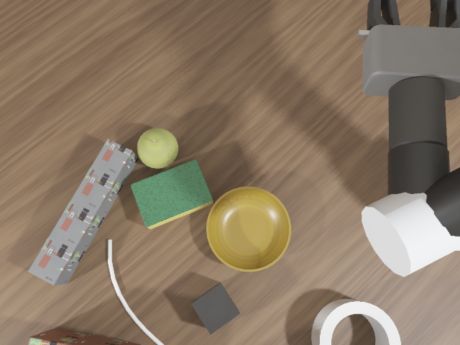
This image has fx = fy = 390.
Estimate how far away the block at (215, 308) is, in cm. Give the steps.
True span ≈ 4.6 cm
Endpoints: (205, 293), (225, 323)
Span in pixels = sqrt((225 - 205)^2 + (323 - 293)^2) = 36 px
Distance from the camera = focal length * true span / span in pixels = 390 * 4.6 / 36 = 49.8 cm
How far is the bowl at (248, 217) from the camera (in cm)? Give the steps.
True span ≈ 12.0 cm
Endpoints: (248, 187), (248, 271)
Span in pixels = 271 - 187 = 84 px
Distance from the camera = focal length * true span / span in pixels = 390 * 12.0 / 84 = 55.7 cm
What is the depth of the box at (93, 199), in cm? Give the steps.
True span ≈ 20.7 cm
Endpoints: (45, 281), (125, 147)
Span in pixels = sqrt((125 - 45)^2 + (281 - 147)^2) = 156 px
Distance from the camera = focal length * true span / span in pixels = 390 * 20.7 / 156 = 51.8 cm
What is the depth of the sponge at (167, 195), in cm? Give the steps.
True span ≈ 10.1 cm
Endpoints: (139, 207), (205, 180)
Span in pixels = sqrt((205 - 139)^2 + (207 - 180)^2) = 71 px
Distance from the camera = focal length * true span / span in pixels = 390 * 10.1 / 71 = 55.5 cm
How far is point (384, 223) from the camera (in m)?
0.346
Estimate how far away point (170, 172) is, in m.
0.573
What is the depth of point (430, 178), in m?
0.352
